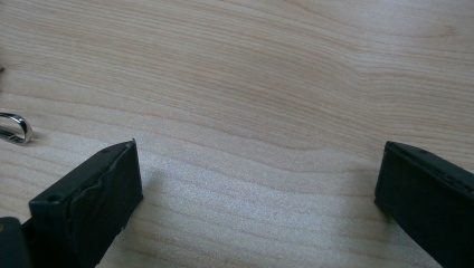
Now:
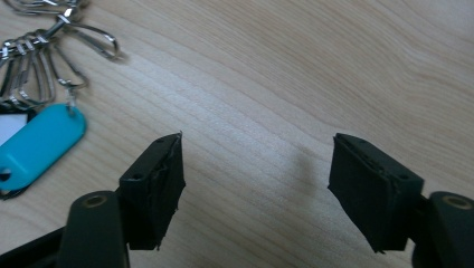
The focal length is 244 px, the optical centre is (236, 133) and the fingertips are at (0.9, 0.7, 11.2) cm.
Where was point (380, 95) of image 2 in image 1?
[340, 103]
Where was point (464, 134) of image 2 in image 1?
[445, 119]
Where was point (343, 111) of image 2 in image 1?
[307, 130]
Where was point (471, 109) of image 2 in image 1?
[438, 94]
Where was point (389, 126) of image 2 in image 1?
[364, 132]
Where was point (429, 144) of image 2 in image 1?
[415, 139]
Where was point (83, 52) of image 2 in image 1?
out of view
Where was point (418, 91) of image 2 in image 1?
[377, 89]
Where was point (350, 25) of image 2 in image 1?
[284, 46]
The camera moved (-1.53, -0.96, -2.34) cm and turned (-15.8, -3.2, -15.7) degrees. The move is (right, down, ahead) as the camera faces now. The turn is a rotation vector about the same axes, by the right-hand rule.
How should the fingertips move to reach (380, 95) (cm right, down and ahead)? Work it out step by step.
Match in image 1: (340, 103)
Lens distortion: small
Corrected for the turn = (340, 103) rotated by (15.8, 3.2, 15.7) degrees = (378, 65)
Parallax in y = 65 - 95 = -30 px
Pixels from centre = 65 - 133 = -68 px
Depth = (focal length × move down - pixels from centre × move ahead) / parallax = (244 × (-0.96) - (-68) × (-2.34)) / (-30) = (-234.24 - 159.12) / (-30) = -393.36 / (-30) = 13.1 cm
Right of the camera = (x - centre x) × depth / focal length = (380 - 236) × 13.1 / 244 = 7.7 cm
Down from the camera = (y - centre y) × depth / focal length = (95 - 133) × 13.1 / 244 = -2.0 cm
Offset = (right, down, depth) - fingertips = (7.7, -2.0, 13.1) - (0.9, 0.7, 11.2) = (6.8, -2.7, 1.9) cm
Is that point where the fingertips would close? no
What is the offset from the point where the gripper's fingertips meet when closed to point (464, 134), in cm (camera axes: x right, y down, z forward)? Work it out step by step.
Match in image 1: (445, 119)
Lens distortion: small
Corrected for the turn = (445, 119) rotated by (15.8, 3.2, 15.7) degrees = (480, 112)
Parallax in y = 112 - 134 = -22 px
Pixels from centre = 112 - 133 = -21 px
Depth = (focal length × move down - pixels from centre × move ahead) / parallax = (244 × (-0.96) - (-21) × (-2.34)) / (-22) = (-234.24 - 49.14) / (-22) = -283.38 / (-22) = 12.9 cm
Right of the camera ≈ 12.2 cm
Down from the camera ≈ 0.0 cm
Offset = (right, down, depth) - fingertips = (12.2, 0.0, 12.9) - (0.9, 0.7, 11.2) = (11.3, -0.7, 1.7) cm
Is that point where the fingertips would close? no
